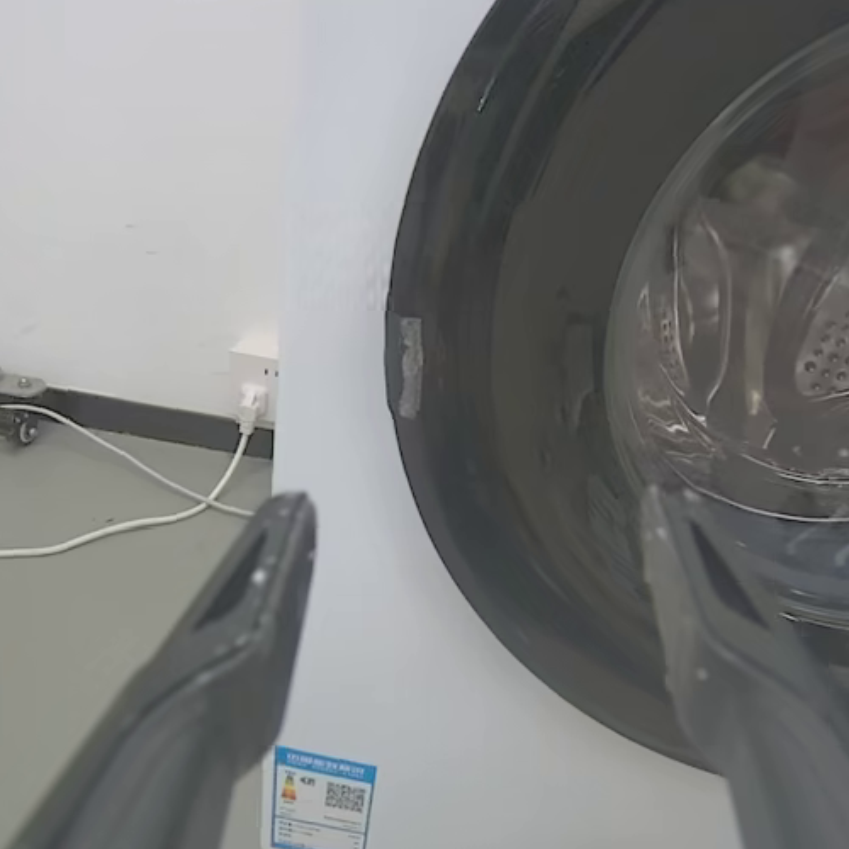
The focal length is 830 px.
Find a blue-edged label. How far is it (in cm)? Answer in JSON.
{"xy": [325, 787], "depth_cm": 57.3}
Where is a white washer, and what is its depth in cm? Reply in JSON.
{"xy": [522, 804], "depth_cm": 56.4}
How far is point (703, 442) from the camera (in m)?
0.459
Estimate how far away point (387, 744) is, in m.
0.545
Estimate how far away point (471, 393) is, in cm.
38.7
